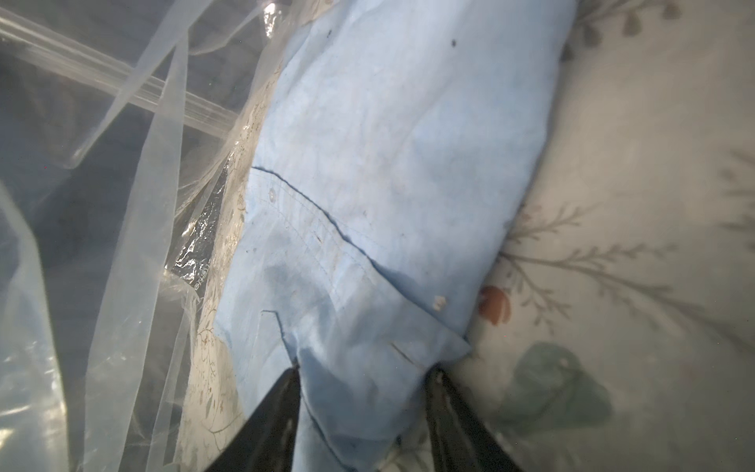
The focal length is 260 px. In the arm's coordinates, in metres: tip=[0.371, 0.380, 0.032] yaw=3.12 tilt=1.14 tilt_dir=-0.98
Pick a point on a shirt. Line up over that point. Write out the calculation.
Shirt: pixel (387, 163)
Going straight down, the gripper lands at: (368, 382)
Offset right in the image ≈ 0.016 m
Offset up in the image ≈ 0.077 m
Image right, in the arm's axes = (cos(yaw), sin(yaw)) = (cos(3.12), sin(3.12)) = (-1.000, 0.022)
Image up, in the arm's axes = (-sin(yaw), cos(yaw)) = (-0.022, -1.000)
Move = offset right × image right + offset up × image up = 0.016 × (-1.000, 0.022) + 0.077 × (-0.022, -1.000) = (-0.018, -0.077) m
New position = tip + move = (0.371, 0.380) + (-0.018, -0.077) = (0.353, 0.303) m
Distance to move = √((-0.018)² + (-0.077)²) = 0.079 m
Lined up before moving (within 0.02 m)? 0.079 ≥ 0.02, so no
